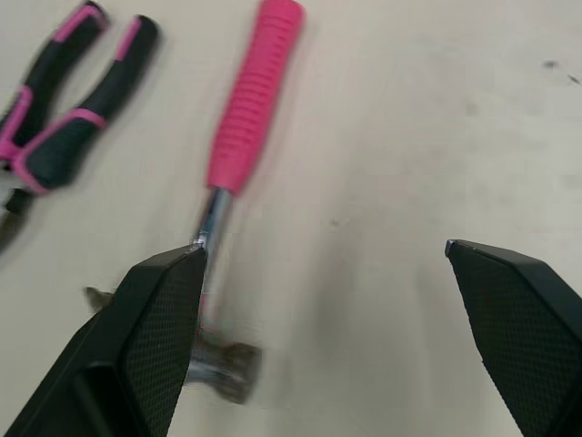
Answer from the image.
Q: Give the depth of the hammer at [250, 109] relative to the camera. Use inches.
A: 6.0 in
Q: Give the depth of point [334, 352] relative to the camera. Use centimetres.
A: 12.8 cm
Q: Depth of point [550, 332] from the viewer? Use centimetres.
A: 6.2 cm
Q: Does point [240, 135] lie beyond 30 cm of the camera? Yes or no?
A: No
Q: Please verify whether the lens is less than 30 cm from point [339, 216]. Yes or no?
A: Yes
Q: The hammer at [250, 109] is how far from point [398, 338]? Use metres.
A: 0.108 m
